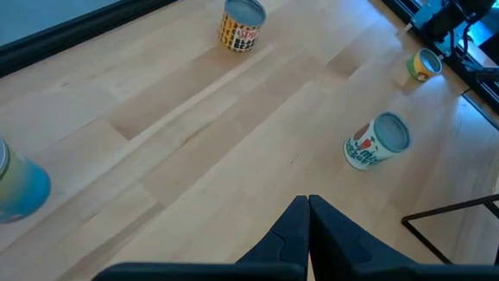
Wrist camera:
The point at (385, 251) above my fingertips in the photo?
No.

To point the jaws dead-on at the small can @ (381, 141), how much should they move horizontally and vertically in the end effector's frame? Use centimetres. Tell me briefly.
Move 13.5 centimetres to the right and 5.7 centimetres down.

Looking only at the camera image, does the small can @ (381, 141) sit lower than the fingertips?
No.

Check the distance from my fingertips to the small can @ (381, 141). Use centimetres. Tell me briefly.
32.2 centimetres in a straight line.

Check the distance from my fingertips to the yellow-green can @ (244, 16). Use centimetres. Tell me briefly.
39.0 centimetres in a straight line.

